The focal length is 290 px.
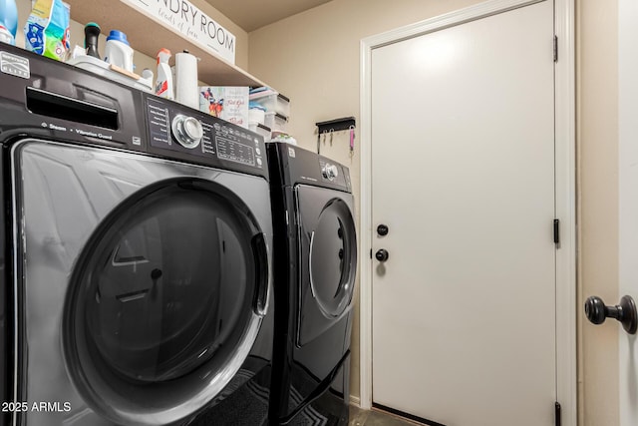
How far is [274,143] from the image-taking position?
101cm

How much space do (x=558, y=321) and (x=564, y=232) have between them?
40 centimetres

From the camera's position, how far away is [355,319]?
1.79 metres

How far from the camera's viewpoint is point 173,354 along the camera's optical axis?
65 centimetres

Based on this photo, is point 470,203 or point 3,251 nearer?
point 3,251

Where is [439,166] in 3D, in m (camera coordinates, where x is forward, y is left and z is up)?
(1.56, -0.65, 0.25)

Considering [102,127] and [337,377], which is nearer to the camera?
[102,127]

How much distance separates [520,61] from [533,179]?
0.58 metres

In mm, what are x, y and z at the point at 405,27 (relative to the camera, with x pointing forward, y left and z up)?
(1646, -491, 1056)

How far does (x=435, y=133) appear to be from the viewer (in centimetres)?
157

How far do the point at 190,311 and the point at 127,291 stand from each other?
0.16 meters

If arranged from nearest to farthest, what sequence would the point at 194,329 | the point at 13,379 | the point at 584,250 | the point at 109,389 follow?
the point at 13,379 → the point at 109,389 → the point at 194,329 → the point at 584,250

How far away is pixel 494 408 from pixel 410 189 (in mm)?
1168

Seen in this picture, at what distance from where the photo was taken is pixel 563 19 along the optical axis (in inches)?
51.7

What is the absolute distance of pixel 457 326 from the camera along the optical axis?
1510mm

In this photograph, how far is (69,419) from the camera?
427 mm

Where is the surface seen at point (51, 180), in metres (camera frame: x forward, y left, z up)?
(0.43, 0.40, 0.05)

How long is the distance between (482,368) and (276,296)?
1.20 metres

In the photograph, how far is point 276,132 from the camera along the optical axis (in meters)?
1.81

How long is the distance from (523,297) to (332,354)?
95cm

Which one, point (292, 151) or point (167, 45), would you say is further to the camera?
point (167, 45)

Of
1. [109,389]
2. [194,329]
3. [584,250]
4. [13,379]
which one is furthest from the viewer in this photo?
[584,250]

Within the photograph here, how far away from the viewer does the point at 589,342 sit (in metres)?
1.17
